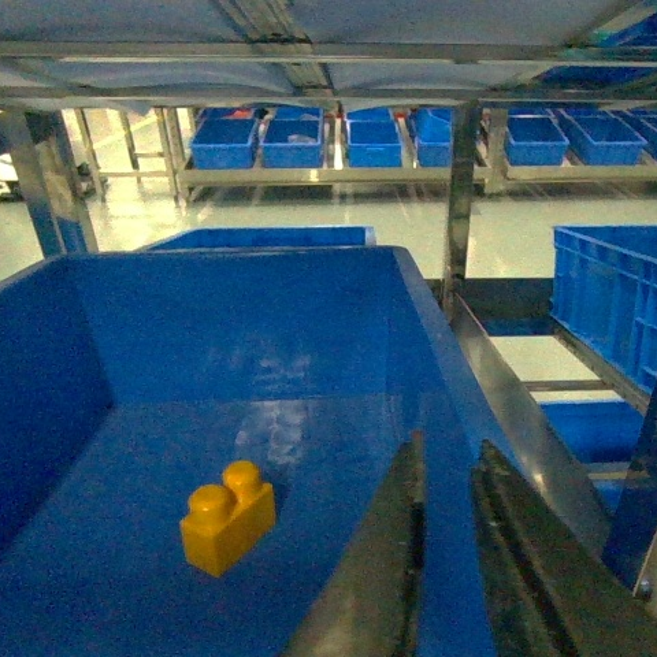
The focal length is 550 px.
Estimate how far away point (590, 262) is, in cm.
83.9
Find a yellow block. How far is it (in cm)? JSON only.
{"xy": [229, 516], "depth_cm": 37.7}
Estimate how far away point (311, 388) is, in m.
0.602
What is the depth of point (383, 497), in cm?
8.1
